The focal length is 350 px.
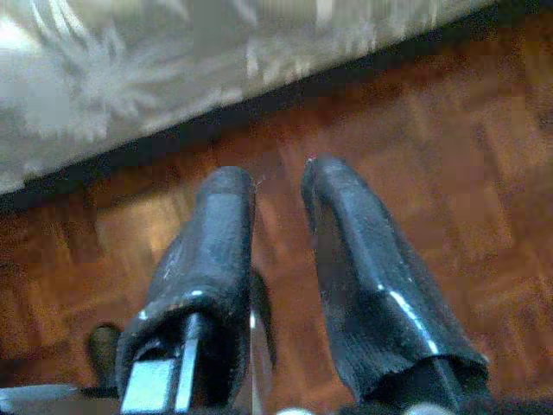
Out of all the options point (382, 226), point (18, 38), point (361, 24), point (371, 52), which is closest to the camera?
point (382, 226)

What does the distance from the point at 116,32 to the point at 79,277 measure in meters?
0.54

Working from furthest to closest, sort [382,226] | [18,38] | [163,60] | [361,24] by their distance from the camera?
[361,24]
[163,60]
[18,38]
[382,226]

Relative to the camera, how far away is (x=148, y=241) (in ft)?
2.28

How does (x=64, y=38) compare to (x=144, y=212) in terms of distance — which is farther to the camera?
(x=144, y=212)

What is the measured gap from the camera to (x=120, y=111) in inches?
17.57

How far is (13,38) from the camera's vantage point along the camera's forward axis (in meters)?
0.30

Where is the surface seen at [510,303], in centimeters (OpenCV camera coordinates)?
(47.2, 20.4, 69.2)

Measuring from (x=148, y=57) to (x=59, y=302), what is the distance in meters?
0.57

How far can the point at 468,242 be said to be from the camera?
69.3cm

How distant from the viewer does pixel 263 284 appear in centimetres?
68.7

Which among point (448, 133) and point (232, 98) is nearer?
point (232, 98)

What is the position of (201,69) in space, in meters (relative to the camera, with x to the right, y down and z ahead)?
(-0.091, -0.164, 0.433)

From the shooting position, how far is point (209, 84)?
46.9 cm

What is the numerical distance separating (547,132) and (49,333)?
1084mm

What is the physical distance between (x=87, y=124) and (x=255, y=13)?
251 millimetres

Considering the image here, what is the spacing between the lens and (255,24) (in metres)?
0.40

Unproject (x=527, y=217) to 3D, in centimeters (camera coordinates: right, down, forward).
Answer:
(50.5, 3.2, 68.9)

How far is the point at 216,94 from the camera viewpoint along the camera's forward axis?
502 mm

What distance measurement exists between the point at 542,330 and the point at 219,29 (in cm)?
80.5

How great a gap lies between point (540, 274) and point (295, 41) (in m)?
0.66

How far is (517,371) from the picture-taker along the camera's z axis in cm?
69.1
